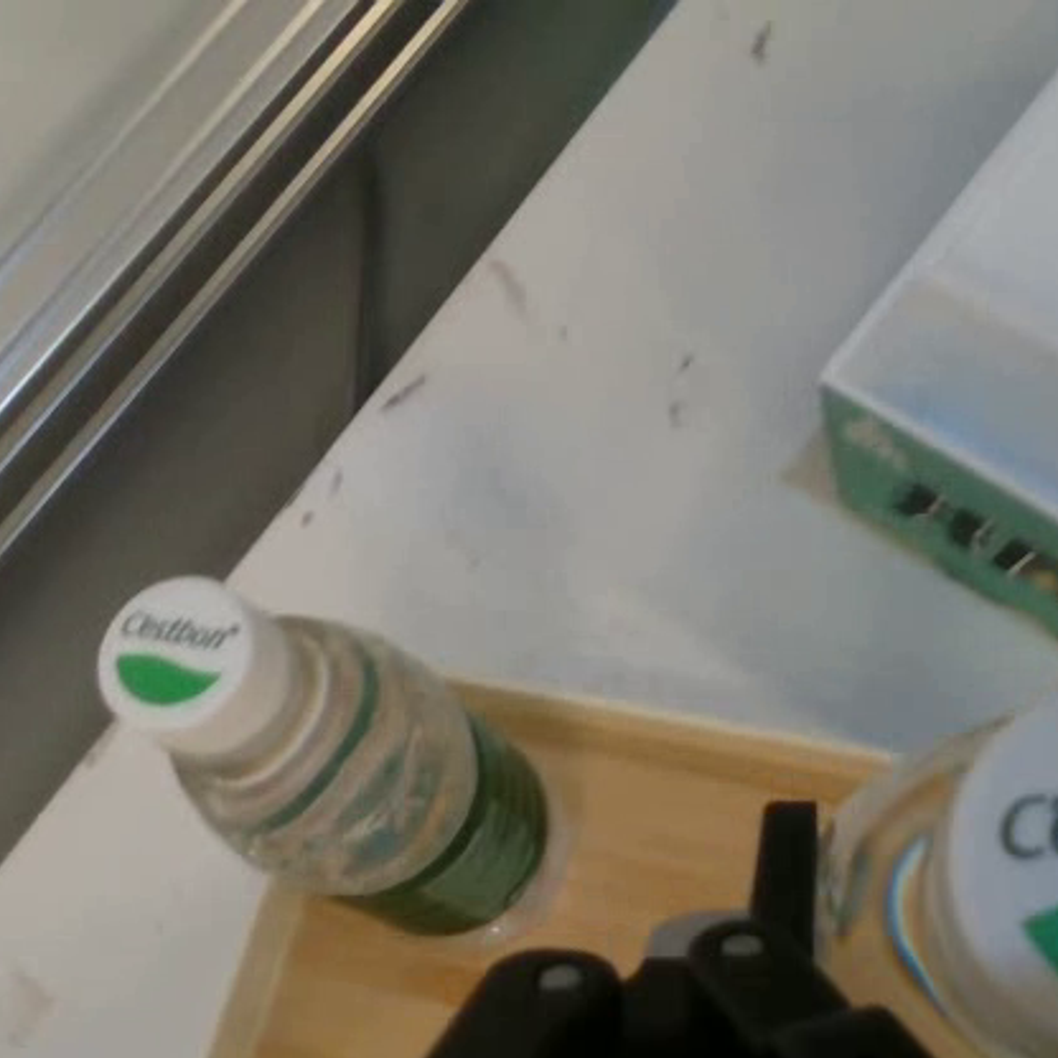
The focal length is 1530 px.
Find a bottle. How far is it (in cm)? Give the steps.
Pixel: (342, 769)
Edge pixels: (252, 860), (389, 646)
Size in the image = sqrt((389 - 252)**2 + (860 - 646)**2) = 254 px
True size ~ 5.5 cm
Depth = focal length * true size / size in the image = 1530 * 5.5 / 254 = 33.1 cm
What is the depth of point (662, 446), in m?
0.517
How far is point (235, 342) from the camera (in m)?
0.765
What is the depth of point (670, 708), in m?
0.483
